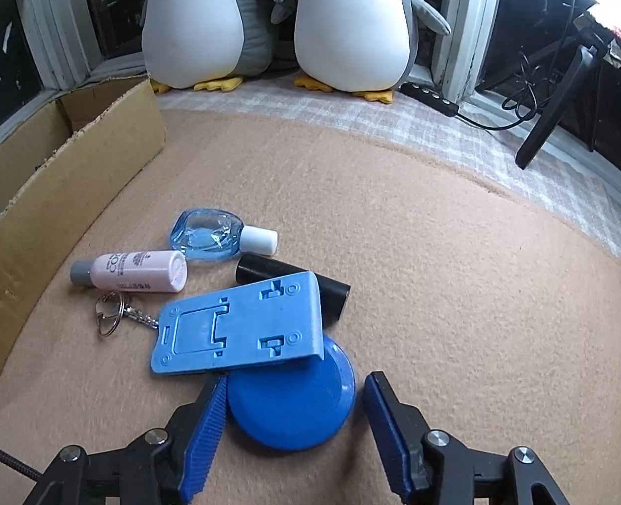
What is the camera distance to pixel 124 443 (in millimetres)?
98

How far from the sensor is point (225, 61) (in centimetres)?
28.4

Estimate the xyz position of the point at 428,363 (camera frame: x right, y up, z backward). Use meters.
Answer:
(0.055, -0.049, -0.126)

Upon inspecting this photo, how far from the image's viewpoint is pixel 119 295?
0.443 ft

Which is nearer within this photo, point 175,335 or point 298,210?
point 175,335

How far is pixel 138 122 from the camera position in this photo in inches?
7.25

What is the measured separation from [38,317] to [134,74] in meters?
0.464

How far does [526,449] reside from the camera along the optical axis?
0.058 meters

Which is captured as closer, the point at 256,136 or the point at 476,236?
the point at 476,236

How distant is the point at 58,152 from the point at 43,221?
0.136 feet

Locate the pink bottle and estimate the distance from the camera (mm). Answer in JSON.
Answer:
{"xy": [130, 271], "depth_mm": 131}

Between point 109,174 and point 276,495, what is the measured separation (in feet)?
0.703

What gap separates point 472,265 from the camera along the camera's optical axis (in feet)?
0.529

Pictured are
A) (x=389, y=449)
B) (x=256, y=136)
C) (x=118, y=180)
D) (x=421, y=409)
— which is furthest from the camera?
(x=256, y=136)

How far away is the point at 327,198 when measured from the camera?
0.188 metres

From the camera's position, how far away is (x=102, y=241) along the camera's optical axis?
16.7cm

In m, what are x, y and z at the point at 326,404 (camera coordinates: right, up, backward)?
(0.006, -0.055, -0.102)

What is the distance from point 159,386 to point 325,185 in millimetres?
151
